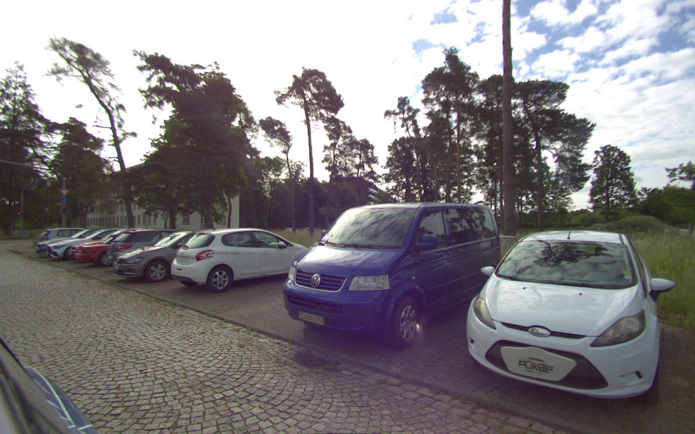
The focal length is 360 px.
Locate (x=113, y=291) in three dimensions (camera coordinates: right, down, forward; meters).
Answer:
(-5.94, 1.92, 9.39)

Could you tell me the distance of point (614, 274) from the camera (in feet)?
15.1

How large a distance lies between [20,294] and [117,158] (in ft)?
118

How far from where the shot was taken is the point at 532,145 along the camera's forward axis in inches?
1648

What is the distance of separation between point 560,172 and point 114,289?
156 feet

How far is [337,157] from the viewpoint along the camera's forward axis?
231 ft

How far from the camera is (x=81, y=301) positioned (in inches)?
305

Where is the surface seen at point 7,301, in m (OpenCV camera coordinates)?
(-6.91, 1.73, 7.45)

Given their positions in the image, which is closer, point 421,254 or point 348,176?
point 421,254

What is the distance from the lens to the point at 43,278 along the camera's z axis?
11.6 metres

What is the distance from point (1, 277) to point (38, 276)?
0.98 meters

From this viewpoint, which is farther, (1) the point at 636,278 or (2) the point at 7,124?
(2) the point at 7,124

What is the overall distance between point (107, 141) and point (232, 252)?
36.1 metres

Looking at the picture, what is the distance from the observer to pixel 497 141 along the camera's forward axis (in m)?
44.0

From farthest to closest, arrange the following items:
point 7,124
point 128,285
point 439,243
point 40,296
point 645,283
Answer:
point 7,124 → point 128,285 → point 40,296 → point 439,243 → point 645,283

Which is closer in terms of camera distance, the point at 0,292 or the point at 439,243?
the point at 439,243

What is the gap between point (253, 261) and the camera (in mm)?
9201

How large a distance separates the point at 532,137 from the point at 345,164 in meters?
32.6

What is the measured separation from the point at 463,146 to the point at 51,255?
37.0 metres

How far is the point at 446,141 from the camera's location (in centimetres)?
4174

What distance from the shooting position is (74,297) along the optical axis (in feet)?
26.9

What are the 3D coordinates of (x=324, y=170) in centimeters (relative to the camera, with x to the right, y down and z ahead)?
(-359, -877, 7187)

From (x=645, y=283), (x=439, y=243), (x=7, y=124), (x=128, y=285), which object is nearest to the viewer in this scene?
(x=645, y=283)
